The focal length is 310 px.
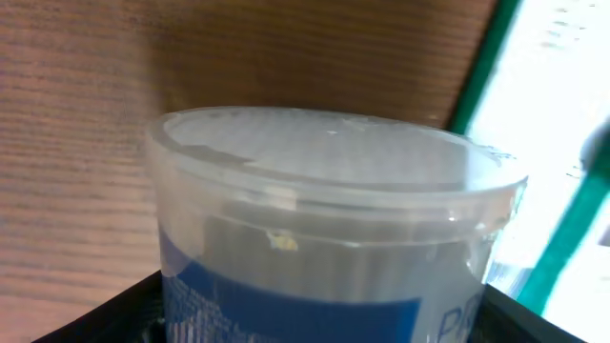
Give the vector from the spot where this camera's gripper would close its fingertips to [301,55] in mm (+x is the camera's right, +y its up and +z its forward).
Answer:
(-1, 74, 13)

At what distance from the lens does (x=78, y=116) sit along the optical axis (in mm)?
109

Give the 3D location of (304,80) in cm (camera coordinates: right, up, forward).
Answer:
(-0.1, 3.3, 11.1)

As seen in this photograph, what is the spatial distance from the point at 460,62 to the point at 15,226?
0.596 feet

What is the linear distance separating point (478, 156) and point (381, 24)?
0.199 feet

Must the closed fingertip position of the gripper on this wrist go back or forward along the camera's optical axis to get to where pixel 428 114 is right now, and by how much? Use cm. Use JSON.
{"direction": "forward", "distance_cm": 2.4}

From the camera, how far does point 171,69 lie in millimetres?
106

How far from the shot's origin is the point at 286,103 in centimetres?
11.4

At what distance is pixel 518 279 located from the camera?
0.132 metres

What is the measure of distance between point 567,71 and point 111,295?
0.649ft

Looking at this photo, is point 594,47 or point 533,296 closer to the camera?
point 594,47

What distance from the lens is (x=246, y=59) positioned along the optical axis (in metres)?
0.108

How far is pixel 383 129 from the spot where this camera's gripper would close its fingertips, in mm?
63

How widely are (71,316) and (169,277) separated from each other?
100mm

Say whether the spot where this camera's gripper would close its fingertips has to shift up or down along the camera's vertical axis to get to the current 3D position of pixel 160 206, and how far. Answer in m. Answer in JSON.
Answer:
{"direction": "up", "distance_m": 0.021}

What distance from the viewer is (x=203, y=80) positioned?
0.108 meters

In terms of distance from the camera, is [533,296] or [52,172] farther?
[533,296]

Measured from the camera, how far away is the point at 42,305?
133mm

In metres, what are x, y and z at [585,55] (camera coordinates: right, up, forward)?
(0.094, 0.039, 0.103)

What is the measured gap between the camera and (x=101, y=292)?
0.133 meters

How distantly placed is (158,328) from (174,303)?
0.64 inches

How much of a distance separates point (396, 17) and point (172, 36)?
0.251ft

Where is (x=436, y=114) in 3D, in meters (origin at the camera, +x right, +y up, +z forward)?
(0.050, 0.022, 0.119)

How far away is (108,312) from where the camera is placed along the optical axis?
0.209 feet
